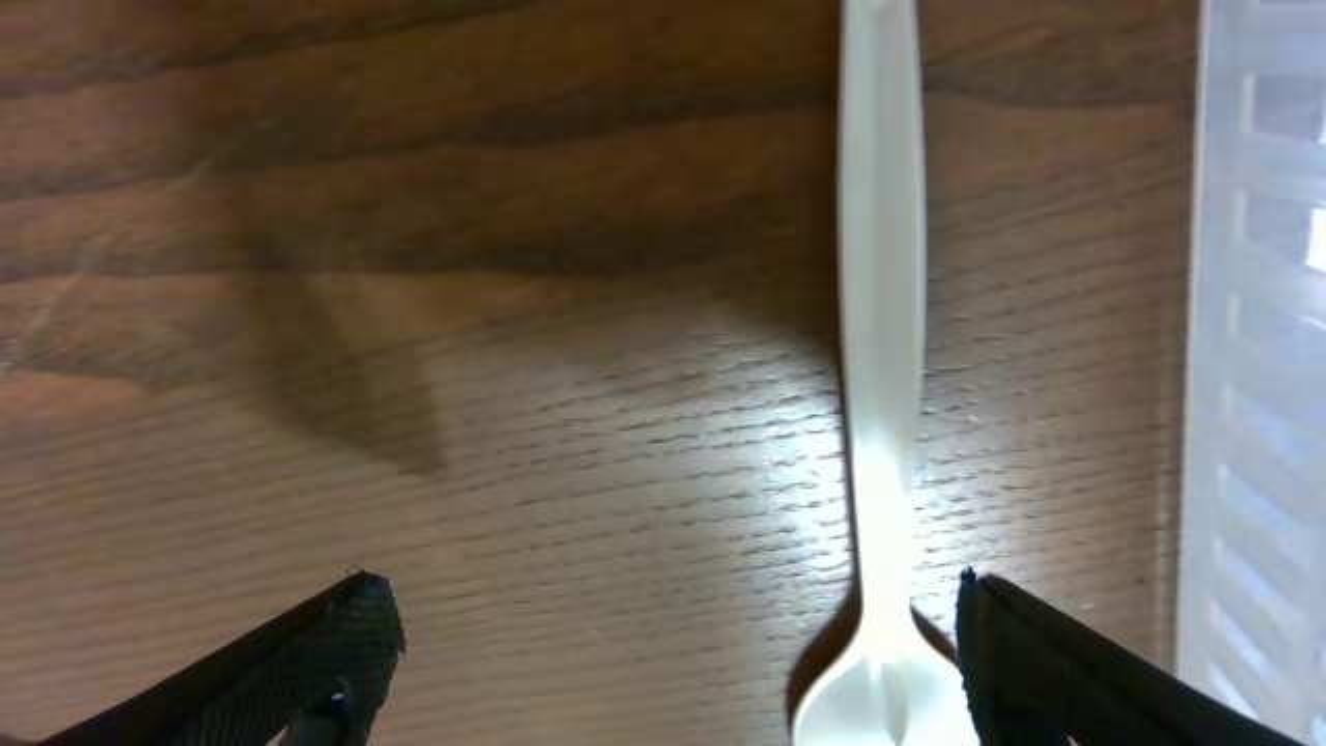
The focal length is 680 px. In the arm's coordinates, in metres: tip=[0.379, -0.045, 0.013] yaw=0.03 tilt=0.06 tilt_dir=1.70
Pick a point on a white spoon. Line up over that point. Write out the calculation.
White spoon: at (885, 697)
Where the gripper would land: (664, 509)
Gap right in the picture ≈ 0.046 m
Gap up in the picture ≈ -0.044 m
Picture right, in the arm's axes = (cos(yaw), sin(yaw)) = (cos(0.03), sin(0.03)) = (1.000, 0.030)
Picture up, in the arm's axes = (-sin(yaw), cos(yaw)) = (-0.030, 1.000)
Move = gap right × picture right + gap up × picture up = 0.046 × (1.000, 0.030) + (-0.044) × (-0.030, 1.000) = (0.047, -0.043) m
Goal = tip + move = (0.379, -0.045) + (0.047, -0.043) = (0.426, -0.088) m
Length of the move = √(0.047² + (-0.043)²) = 0.064 m
Lined up already (within 0.02 m)? 0.064 ≥ 0.02, so no
